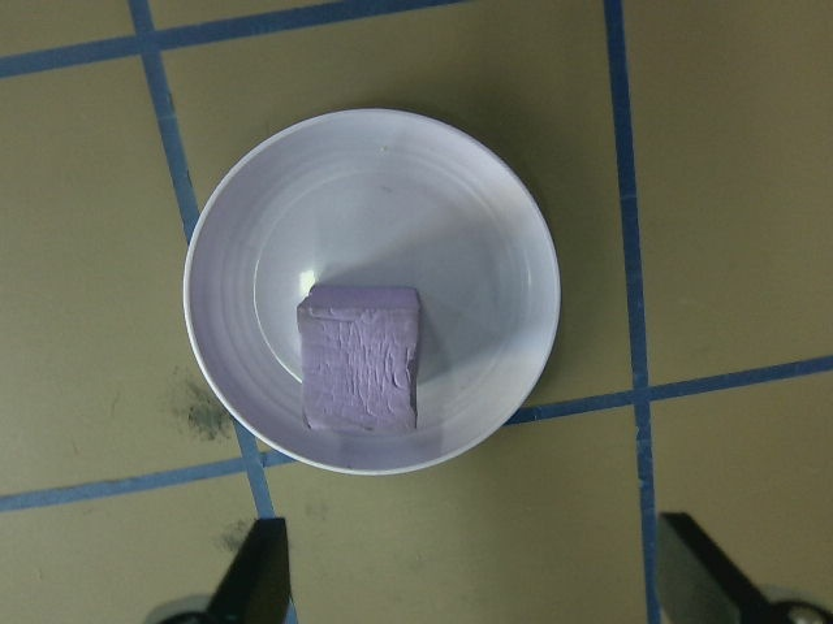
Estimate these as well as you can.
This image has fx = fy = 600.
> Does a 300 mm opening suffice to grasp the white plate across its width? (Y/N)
Y.
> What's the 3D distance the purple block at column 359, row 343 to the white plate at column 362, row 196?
80 mm.
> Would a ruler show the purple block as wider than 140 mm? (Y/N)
N.
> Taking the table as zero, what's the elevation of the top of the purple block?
41 mm.
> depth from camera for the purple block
310 mm.
